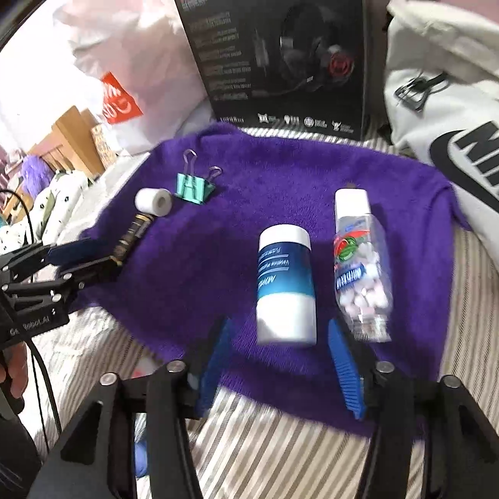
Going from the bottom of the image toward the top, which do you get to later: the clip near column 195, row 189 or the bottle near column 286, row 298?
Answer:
the clip
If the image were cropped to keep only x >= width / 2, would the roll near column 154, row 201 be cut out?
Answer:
yes
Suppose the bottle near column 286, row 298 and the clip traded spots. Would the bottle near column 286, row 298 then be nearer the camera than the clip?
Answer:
no
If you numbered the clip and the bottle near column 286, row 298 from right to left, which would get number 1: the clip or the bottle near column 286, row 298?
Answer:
the bottle
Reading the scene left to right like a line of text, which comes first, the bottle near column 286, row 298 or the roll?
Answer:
the roll
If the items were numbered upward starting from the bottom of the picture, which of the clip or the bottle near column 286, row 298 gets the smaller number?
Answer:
the bottle
